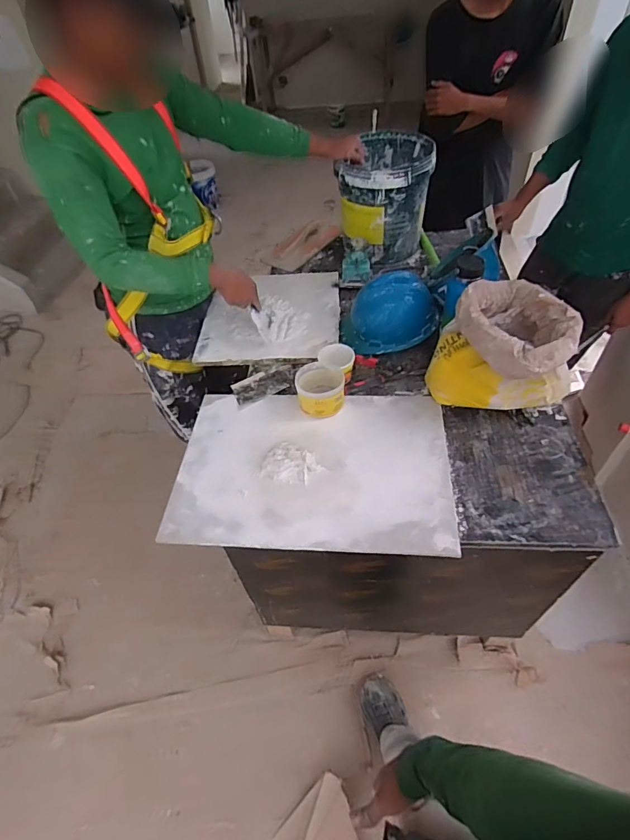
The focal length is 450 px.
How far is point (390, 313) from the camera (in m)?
1.16
